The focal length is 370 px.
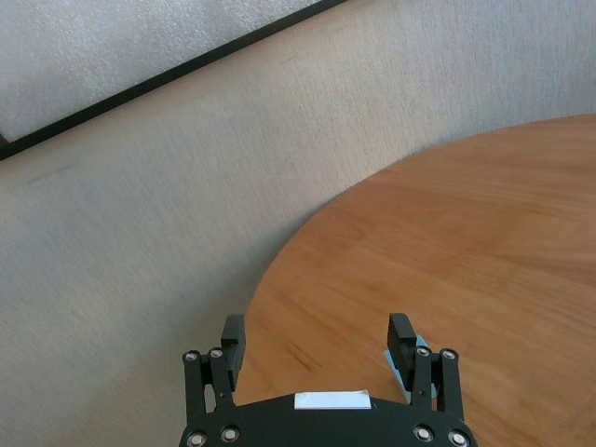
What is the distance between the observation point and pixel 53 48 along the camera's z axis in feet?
1.178

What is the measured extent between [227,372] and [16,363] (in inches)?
20.02

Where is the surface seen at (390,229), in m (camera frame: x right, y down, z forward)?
(0.116, 0.003, 0.437)

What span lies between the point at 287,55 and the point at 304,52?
0.079 ft

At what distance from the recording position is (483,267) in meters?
0.336

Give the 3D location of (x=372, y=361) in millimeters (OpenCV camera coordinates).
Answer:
(65, 111, 300)

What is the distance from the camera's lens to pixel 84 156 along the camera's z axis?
42.2cm

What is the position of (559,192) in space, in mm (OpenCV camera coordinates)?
(278, -37, 379)

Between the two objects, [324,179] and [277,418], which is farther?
[324,179]

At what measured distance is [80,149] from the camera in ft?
1.370

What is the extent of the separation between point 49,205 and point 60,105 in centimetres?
12.2

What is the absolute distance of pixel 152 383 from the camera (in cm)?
57.4

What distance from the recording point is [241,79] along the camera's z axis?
0.451 m

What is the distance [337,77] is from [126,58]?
26.2 centimetres

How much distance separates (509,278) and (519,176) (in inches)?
6.78

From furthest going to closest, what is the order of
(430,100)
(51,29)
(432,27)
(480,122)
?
(480,122), (430,100), (432,27), (51,29)

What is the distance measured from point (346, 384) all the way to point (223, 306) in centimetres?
31.4

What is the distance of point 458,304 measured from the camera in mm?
313

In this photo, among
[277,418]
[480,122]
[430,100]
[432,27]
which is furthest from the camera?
[480,122]

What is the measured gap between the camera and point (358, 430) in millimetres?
97

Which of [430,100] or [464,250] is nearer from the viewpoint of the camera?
[464,250]

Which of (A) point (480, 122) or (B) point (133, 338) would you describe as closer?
(B) point (133, 338)

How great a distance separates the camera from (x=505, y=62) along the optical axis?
58.0 centimetres
